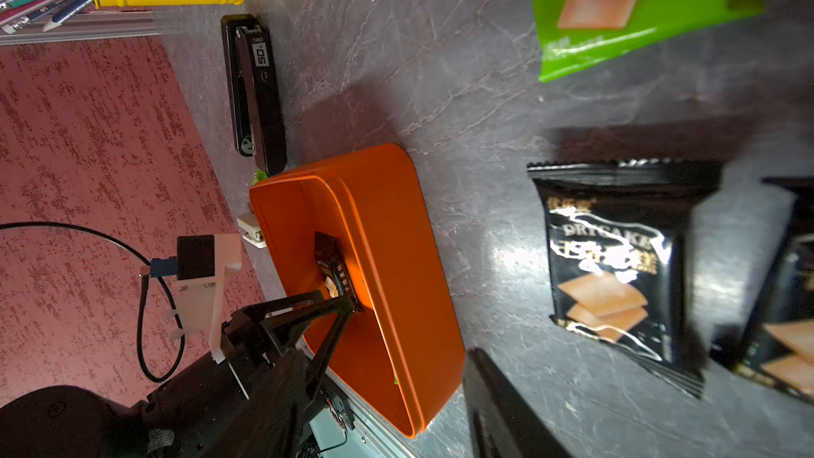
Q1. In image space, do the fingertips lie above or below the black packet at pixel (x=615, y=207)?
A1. below

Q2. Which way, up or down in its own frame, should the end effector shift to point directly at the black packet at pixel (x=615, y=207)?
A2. up

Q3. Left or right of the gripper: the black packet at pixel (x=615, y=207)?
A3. right

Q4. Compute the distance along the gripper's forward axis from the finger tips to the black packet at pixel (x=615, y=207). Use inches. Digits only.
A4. 1.2

